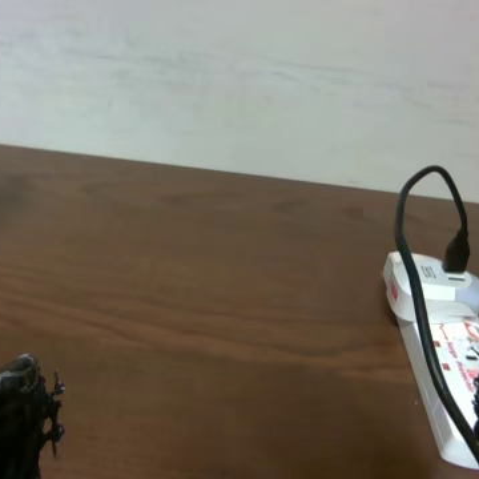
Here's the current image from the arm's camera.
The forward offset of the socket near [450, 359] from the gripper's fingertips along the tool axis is 16.0 centimetres.
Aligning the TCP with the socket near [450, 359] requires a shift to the right.
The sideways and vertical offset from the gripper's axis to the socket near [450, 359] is 13.3 centimetres right and 12.5 centimetres down.
